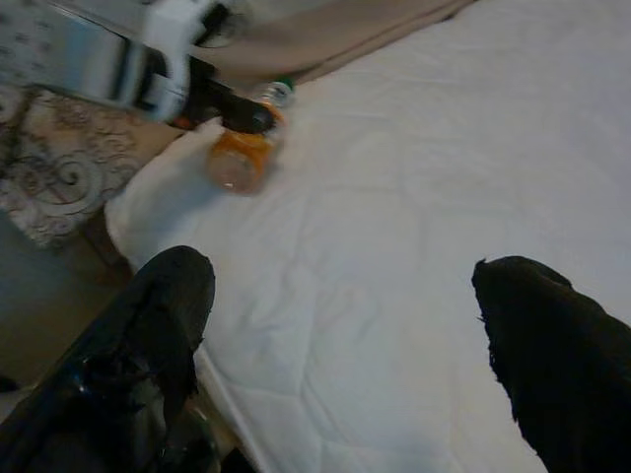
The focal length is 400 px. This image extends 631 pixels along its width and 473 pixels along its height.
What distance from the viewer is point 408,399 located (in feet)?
0.880

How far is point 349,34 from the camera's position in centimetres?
56.1

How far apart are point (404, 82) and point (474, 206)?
0.722 ft

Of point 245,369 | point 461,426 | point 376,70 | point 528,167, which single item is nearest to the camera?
point 461,426

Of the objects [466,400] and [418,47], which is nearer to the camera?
[466,400]

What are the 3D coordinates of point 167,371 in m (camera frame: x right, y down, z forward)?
(-0.026, 0.024, 0.071)

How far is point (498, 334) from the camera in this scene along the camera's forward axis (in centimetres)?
9.1

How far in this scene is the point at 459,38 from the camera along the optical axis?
57.1 cm

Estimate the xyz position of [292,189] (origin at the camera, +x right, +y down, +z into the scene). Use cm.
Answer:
(-2.0, -4.4, 39.9)

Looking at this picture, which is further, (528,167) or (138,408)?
(528,167)

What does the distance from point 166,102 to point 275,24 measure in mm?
269

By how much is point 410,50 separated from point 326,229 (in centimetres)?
34.2

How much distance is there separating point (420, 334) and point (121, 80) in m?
0.273

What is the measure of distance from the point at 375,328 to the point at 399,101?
299 millimetres

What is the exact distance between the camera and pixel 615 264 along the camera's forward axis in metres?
0.321

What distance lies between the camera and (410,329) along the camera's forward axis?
11.67 inches

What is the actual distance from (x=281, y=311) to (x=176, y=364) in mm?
247

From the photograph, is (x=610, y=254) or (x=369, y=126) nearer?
(x=610, y=254)

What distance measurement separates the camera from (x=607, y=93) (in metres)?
0.468

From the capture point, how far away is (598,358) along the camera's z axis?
0.062 metres

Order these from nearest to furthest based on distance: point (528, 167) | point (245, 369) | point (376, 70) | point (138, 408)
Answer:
point (138, 408)
point (245, 369)
point (528, 167)
point (376, 70)

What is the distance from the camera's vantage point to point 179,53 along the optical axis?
295 millimetres

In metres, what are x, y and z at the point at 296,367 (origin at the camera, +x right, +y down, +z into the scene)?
(-0.012, 0.097, 0.296)
